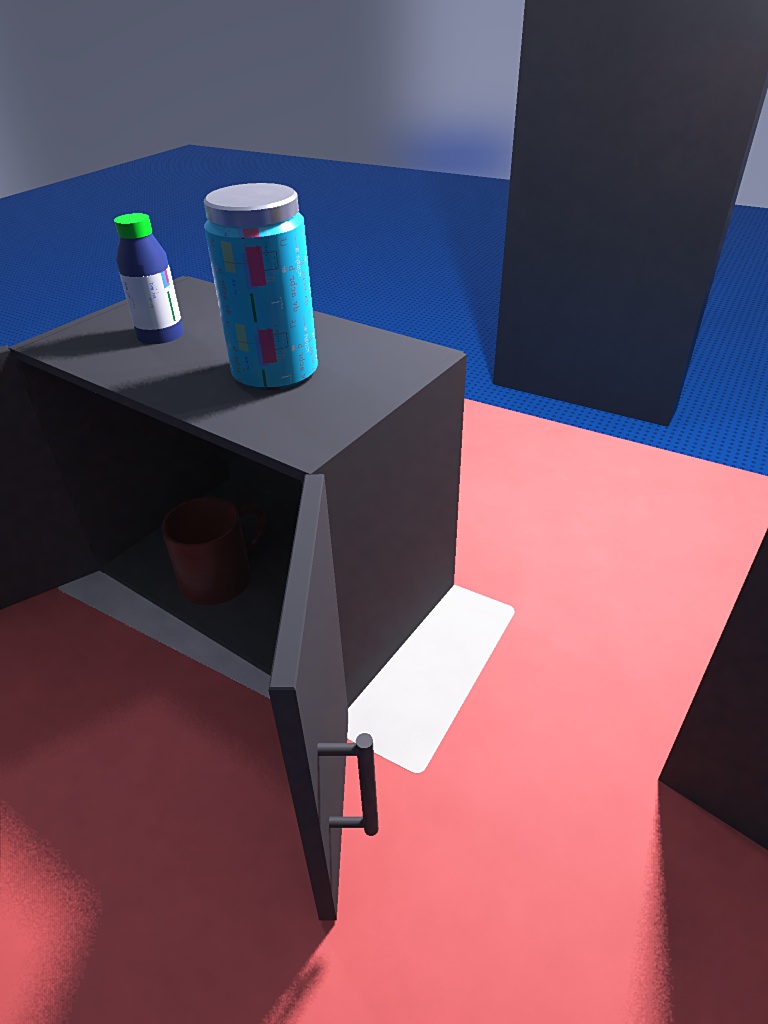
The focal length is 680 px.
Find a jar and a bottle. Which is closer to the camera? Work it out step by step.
Jar: at (262, 283), depth ~ 52.1 cm
Bottle: at (147, 281), depth ~ 62.5 cm
Comparison: 52.1 < 62.5
Answer: jar
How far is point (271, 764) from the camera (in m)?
0.643
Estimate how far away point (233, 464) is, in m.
0.961
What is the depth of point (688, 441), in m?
2.204
